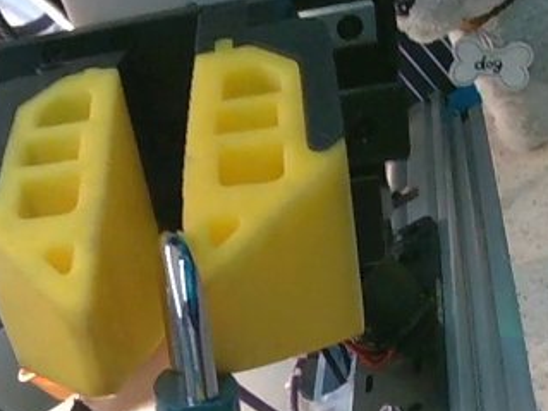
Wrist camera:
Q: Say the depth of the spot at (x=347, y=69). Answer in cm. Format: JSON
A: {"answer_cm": 16.4}
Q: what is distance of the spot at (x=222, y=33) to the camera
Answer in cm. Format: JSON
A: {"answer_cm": 13.4}
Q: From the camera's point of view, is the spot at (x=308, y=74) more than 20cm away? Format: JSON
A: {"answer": false}
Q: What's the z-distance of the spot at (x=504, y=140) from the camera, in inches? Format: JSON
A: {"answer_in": 21.7}
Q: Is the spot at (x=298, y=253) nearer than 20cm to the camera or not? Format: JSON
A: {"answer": true}
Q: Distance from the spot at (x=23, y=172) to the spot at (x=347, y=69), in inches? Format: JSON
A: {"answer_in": 3.3}
